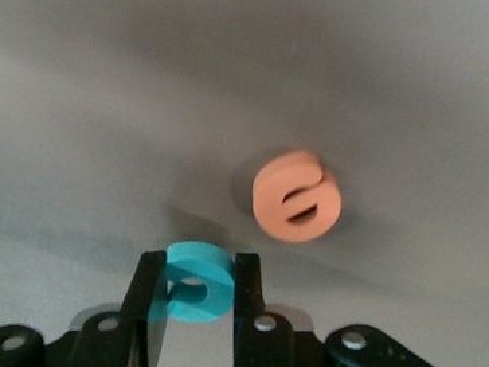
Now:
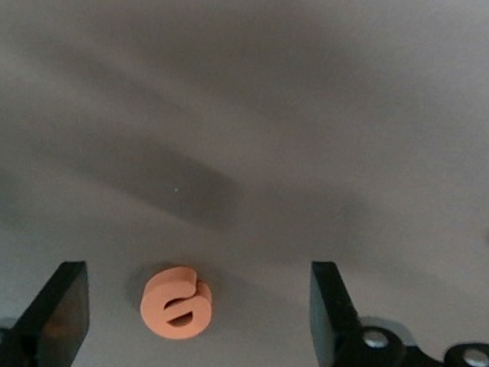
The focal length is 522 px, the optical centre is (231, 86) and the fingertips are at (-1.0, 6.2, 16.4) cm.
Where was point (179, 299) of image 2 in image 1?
[300, 189]
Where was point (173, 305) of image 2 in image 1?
[294, 198]
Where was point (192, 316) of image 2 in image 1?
[317, 210]
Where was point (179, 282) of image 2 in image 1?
[299, 168]
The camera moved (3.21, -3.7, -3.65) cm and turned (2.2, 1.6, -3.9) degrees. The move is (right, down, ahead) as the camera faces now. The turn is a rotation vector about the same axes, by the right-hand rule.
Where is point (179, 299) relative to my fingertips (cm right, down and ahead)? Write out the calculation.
Match in image 1: (300, 189)
Lens distortion: small
Corrected for the turn = (300, 189) rotated by (-2.2, -1.6, 3.9) degrees = (278, 214)
Parallax in x = 278 - 179 = 99 px
Pixels from centre = 278 - 231 = 47 px
Depth = (focal length × move right - pixels from centre × move ahead) / parallax = (522 × 3.21 - 47 × (-3.65)) / 99 = (1675.62 - (-171.55)) / 99 = 1847.17 / 99 = 18.7 cm
Right of the camera = (x - centre x) × depth / focal length = (179 - 231) × 18.7 / 522 = -1.9 cm
Down from the camera = (y - centre y) × depth / focal length = (299 - 86) × 18.7 / 522 = 7.6 cm
Offset = (right, down, depth) - fingertips = (-1.9, 7.6, 18.7) - (-1.0, 6.2, 16.4) = (-0.9, 1.4, 2.3) cm
If I closed now, would that point be between the fingertips? no
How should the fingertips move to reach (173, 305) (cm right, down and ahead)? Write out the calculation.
Match in image 1: (294, 198)
Lens distortion: small
Corrected for the turn = (294, 198) rotated by (-2.2, -1.6, 3.9) degrees = (271, 222)
Parallax in x = 271 - 173 = 98 px
Pixels from centre = 271 - 231 = 40 px
Depth = (focal length × move right - pixels from centre × move ahead) / parallax = (522 × 3.21 - 40 × (-3.65)) / 98 = (1675.62 - (-146)) / 98 = 1821.62 / 98 = 18.6 cm
Right of the camera = (x - centre x) × depth / focal length = (173 - 231) × 18.6 / 522 = -2.1 cm
Down from the camera = (y - centre y) × depth / focal length = (305 - 86) × 18.6 / 522 = 7.8 cm
Offset = (right, down, depth) - fingertips = (-2.1, 7.8, 18.6) - (-1.0, 6.2, 16.4) = (-1.1, 1.6, 2.2) cm
If I closed now, would that point be between the fingertips? no
